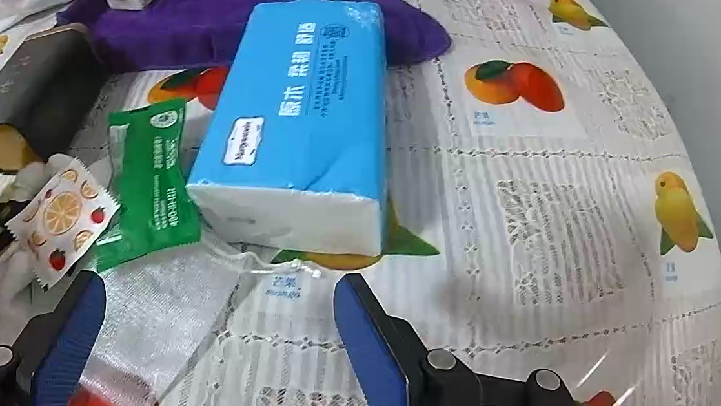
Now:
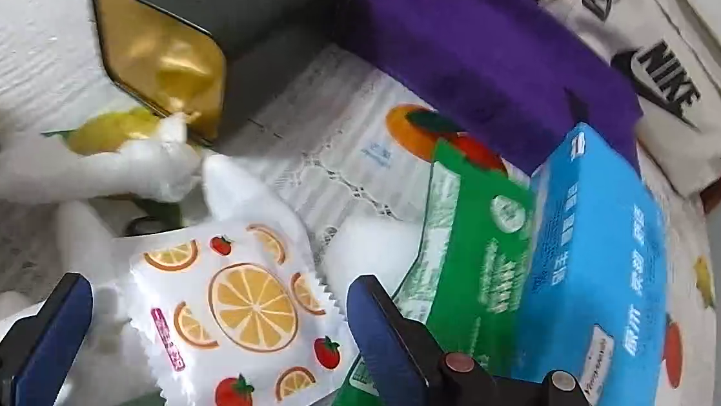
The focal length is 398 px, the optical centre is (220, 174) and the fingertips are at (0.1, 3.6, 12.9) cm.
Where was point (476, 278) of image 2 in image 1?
[150, 160]
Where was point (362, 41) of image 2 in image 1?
[122, 63]
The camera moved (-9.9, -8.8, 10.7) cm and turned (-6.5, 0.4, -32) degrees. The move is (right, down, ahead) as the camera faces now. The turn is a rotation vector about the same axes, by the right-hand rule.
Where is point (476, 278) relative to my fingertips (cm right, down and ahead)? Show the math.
Match in image 1: (150, 160)
Lens distortion: too large to triangulate
Depth ≈ 11.2 cm
Right of the camera ≈ 8.7 cm
Down from the camera ≈ 3.5 cm
From the fingertips = (right, down, depth) − fingertips = (8.7, 3.5, 11.2) − (0.1, 3.6, 12.9) = (8.6, -0.1, -1.7) cm
Between the fingers? no
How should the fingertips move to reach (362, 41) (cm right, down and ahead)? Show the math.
Match in image 1: (122, 63)
Lens distortion: too large to triangulate
Depth ≈ 21.9 cm
Right of the camera ≈ 8.6 cm
Down from the camera ≈ -8.0 cm
From the fingertips = (right, down, depth) − fingertips = (8.6, -8.0, 21.9) − (0.1, 3.6, 12.9) = (8.5, -11.6, 9.0) cm
Between the fingers? no
